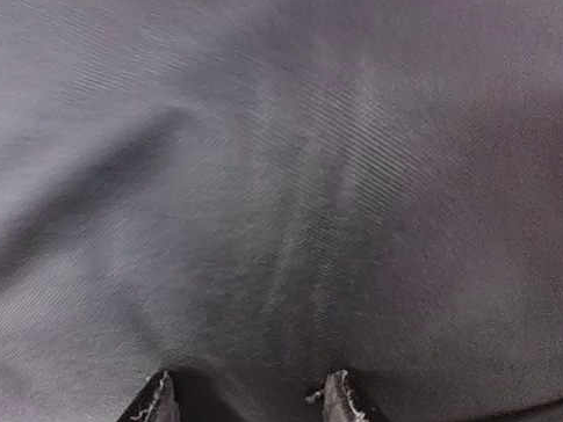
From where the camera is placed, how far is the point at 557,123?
0.304ft

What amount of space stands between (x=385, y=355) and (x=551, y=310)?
0.050 m

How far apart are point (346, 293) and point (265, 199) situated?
3.0 centimetres

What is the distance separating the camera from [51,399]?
93 mm

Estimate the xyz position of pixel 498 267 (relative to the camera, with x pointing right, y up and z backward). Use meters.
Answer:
(0.057, -0.015, -0.094)

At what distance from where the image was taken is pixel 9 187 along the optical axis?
0.093 m

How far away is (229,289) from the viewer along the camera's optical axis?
9.6 cm

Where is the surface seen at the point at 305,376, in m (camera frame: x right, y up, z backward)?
(0.007, -0.042, -0.095)

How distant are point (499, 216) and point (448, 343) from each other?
0.035 meters

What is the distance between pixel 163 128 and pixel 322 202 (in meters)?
0.044

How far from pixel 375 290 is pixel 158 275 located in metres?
0.054

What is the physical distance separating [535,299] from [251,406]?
8.1cm

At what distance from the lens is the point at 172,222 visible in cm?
9.6

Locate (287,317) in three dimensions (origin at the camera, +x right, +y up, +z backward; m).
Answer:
(0.002, -0.026, -0.095)

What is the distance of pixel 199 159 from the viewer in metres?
0.096

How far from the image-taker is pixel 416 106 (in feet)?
0.311

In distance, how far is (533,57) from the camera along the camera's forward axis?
0.092m

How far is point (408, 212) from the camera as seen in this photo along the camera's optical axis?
3.75 inches
